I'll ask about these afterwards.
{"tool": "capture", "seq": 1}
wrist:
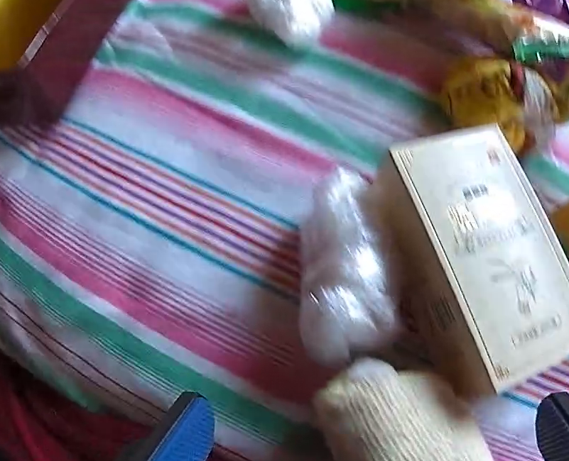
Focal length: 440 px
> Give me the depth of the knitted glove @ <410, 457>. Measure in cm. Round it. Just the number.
12
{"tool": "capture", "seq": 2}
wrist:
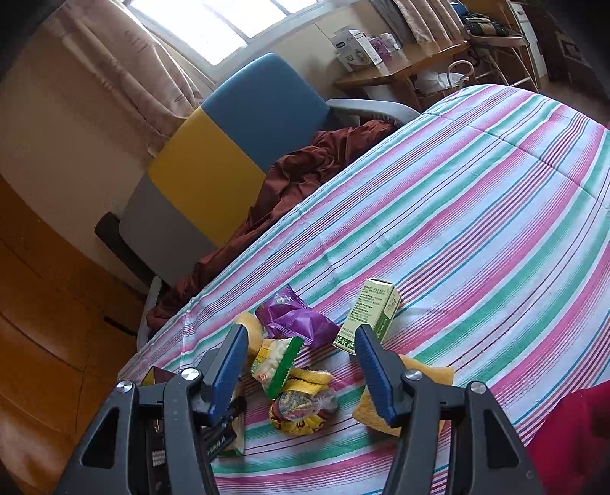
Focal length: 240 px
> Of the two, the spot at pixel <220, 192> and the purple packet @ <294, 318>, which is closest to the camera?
purple packet @ <294, 318>
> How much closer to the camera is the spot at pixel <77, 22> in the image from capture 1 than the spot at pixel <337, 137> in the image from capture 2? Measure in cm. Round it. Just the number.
35
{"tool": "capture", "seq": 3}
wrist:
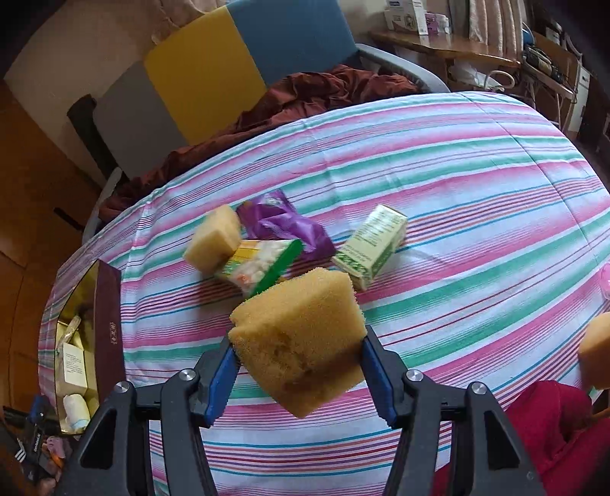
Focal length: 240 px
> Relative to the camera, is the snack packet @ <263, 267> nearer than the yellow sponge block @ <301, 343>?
Nope.
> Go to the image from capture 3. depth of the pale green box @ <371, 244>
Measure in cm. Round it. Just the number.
18
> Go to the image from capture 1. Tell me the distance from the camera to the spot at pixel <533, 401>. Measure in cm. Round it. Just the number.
16
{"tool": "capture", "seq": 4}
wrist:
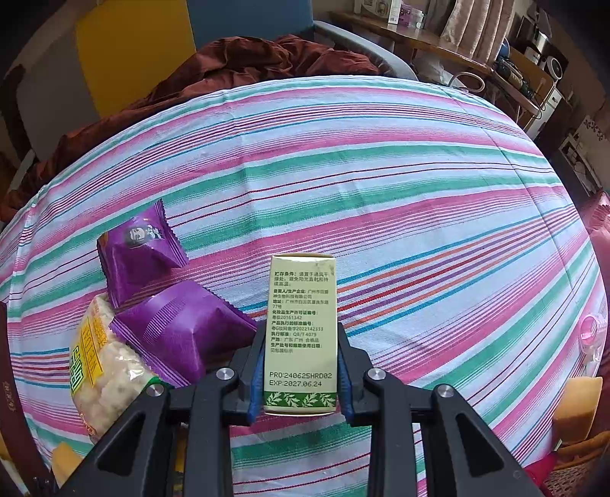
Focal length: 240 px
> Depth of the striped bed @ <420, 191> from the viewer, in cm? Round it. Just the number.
16
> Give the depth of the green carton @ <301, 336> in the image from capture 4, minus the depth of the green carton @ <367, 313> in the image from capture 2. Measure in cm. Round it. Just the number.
-10
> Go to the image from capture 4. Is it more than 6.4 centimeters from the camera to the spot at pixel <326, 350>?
Yep.
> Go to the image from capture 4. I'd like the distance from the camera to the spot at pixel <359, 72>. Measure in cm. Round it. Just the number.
31
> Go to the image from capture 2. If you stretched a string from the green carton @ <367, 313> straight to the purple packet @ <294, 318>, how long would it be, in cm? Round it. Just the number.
7
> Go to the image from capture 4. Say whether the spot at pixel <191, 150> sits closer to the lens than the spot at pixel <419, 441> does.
Nope.
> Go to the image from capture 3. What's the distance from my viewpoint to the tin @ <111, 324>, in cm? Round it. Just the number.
25
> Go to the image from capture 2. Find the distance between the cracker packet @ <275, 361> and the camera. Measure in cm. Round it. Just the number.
20
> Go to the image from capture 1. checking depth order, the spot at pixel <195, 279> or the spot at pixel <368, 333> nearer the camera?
spot at pixel <368, 333>
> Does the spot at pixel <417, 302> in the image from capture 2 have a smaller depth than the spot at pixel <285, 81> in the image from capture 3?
Yep.
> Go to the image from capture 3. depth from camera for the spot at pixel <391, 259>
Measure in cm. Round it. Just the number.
21
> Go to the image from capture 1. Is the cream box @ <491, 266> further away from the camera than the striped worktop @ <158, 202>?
Nope.
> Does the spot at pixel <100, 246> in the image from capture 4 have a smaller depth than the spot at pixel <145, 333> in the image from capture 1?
Yep.
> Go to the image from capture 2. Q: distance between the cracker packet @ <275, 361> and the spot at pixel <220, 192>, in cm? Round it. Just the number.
84
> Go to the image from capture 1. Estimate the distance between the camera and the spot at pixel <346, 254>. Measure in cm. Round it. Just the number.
15
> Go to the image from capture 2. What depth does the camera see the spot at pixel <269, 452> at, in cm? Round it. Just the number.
20
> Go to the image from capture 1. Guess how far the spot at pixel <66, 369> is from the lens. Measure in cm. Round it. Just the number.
18
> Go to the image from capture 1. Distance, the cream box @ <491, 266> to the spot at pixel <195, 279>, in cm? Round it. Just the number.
12
